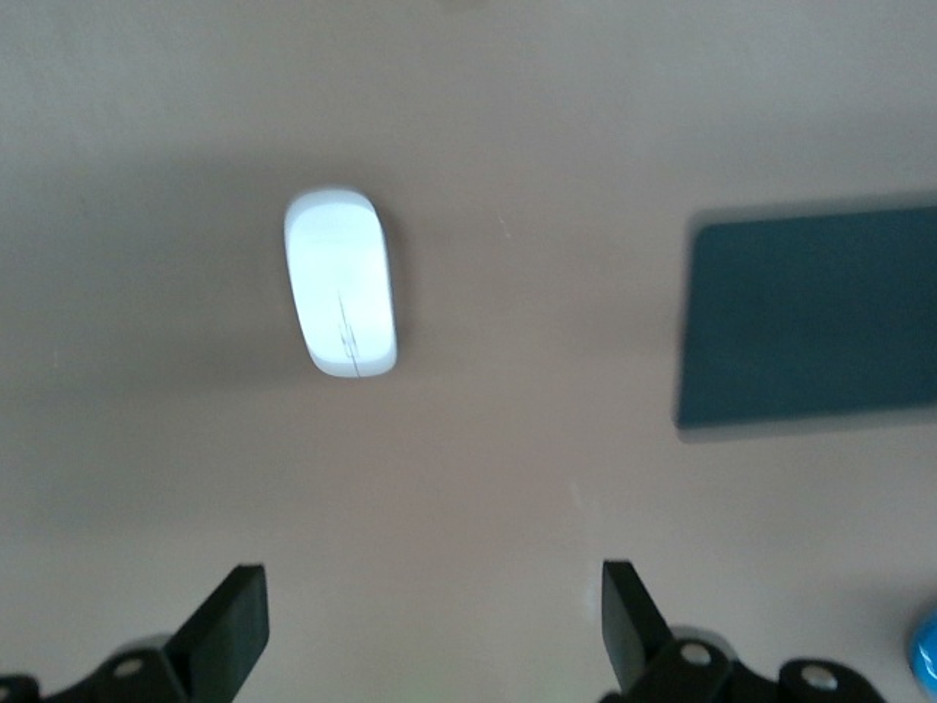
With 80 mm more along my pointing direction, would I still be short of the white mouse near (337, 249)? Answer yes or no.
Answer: yes
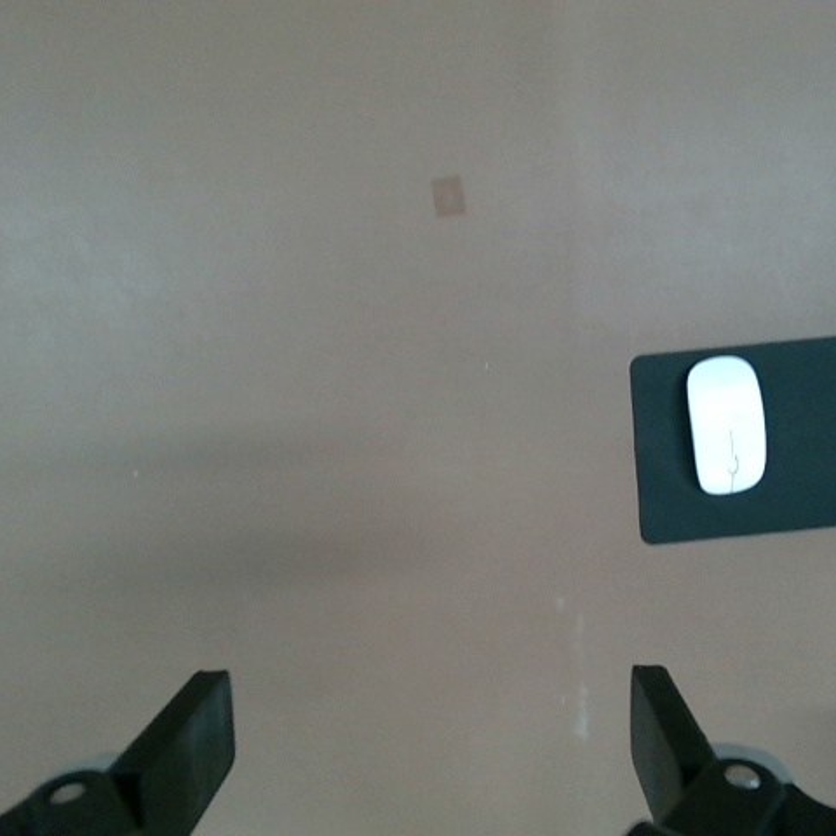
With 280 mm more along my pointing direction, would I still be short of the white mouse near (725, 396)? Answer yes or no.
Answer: yes
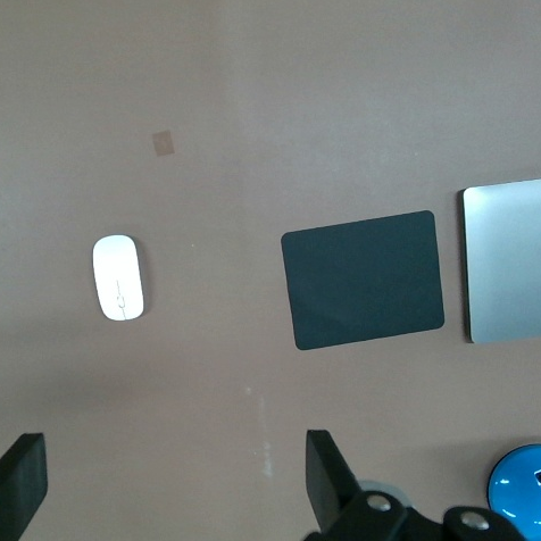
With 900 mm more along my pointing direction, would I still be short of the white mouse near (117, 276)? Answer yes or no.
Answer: no
